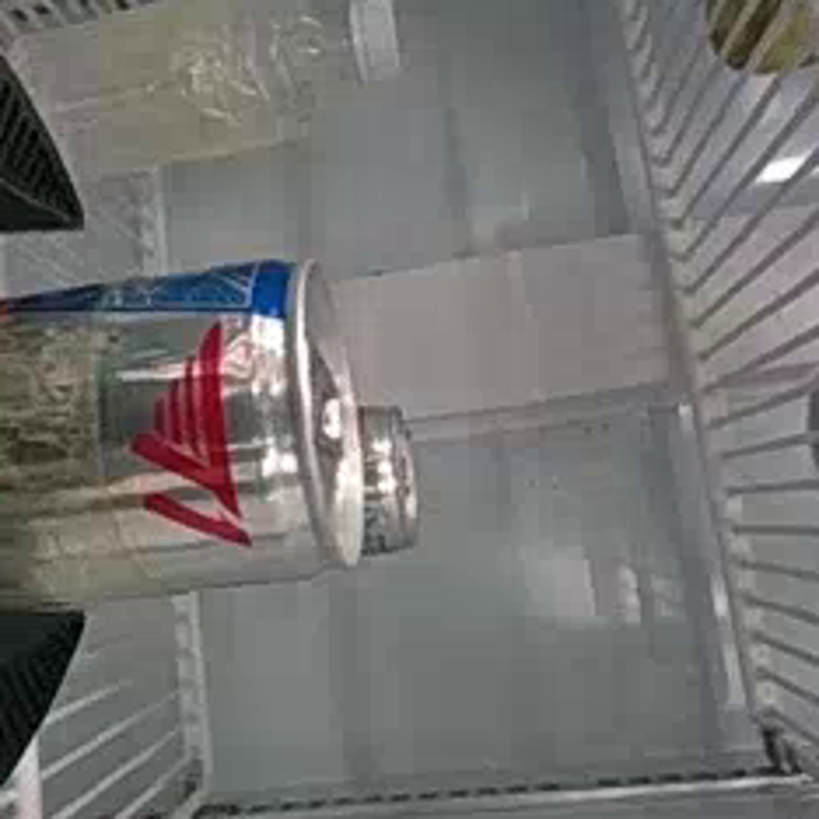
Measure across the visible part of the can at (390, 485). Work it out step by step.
Physical size ≈ 4.8 cm
Edges: (390, 407), (390, 551)
Apparent size = 551 - 407 = 144 px
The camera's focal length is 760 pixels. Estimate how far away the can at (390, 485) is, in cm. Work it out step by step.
Distance = focal length × physical size / apparent size = 760 × 4.8 / 144 = 25.3 cm
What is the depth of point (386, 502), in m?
0.246
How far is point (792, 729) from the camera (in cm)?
32.7
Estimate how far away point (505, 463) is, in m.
0.416
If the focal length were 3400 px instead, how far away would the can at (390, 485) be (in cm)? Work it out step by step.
Distance = focal length × physical size / apparent size = 3400 × 4.8 / 144 = 113.3 cm
